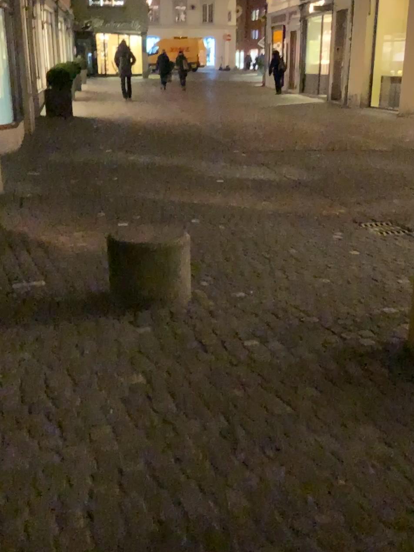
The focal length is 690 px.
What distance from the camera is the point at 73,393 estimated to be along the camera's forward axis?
2962 millimetres

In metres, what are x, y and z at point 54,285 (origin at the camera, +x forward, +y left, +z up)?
(4.46, 0.97, -0.06)

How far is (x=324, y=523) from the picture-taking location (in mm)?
2032

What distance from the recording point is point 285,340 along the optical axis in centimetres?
353

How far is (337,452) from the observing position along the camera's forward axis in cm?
246

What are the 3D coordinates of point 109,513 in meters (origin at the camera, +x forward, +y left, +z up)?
(2.12, 0.30, -0.74)

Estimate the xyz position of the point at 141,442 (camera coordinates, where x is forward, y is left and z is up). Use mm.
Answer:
(2549, 241, -616)

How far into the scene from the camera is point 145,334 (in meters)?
3.61

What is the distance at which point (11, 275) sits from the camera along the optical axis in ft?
15.4

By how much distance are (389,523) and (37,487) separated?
114cm

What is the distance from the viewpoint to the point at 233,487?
2238 mm

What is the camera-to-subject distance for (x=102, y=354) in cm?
337

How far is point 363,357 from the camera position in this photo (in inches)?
131
